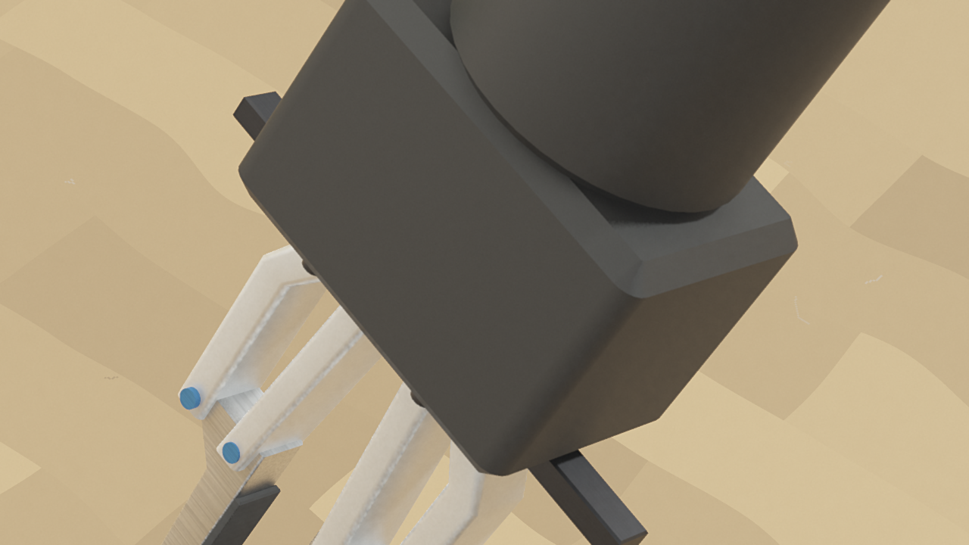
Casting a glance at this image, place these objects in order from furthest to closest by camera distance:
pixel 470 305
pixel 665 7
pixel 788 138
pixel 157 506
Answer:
1. pixel 788 138
2. pixel 157 506
3. pixel 470 305
4. pixel 665 7

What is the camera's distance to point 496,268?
509mm

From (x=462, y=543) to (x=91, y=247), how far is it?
501 mm

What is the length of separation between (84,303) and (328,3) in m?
0.18

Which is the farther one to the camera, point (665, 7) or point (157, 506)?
point (157, 506)

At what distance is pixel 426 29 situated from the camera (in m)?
0.51

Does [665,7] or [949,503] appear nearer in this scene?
[665,7]

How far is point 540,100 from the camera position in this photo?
1.617 feet

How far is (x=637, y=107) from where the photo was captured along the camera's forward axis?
0.49 meters

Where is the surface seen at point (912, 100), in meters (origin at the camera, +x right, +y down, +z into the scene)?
(0.162, -0.065, 1.091)

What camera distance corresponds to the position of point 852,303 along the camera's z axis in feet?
3.35

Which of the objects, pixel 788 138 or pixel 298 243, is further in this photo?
pixel 788 138

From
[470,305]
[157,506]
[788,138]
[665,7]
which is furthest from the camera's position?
[788,138]

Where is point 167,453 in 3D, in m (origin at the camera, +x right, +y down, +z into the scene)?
(-0.107, 0.061, 0.974)

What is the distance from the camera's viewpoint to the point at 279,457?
590mm

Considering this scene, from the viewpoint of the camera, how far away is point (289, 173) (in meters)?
0.54

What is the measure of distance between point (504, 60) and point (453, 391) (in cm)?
6.3

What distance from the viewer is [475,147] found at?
0.51 meters

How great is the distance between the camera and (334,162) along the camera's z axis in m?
0.53

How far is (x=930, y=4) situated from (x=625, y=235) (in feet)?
2.14

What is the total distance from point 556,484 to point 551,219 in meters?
0.06

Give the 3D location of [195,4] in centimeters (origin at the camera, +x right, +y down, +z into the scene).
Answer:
(-11.2, -10.5, 112.1)

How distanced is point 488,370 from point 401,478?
0.06 m
